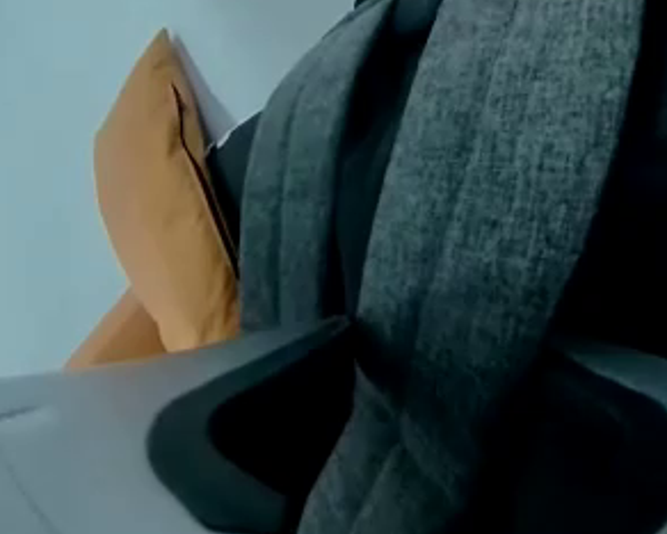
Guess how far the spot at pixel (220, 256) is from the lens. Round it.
18 in
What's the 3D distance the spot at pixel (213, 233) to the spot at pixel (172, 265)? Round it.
4 in
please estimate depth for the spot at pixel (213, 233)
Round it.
17 in
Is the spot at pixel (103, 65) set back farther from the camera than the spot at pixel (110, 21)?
Yes
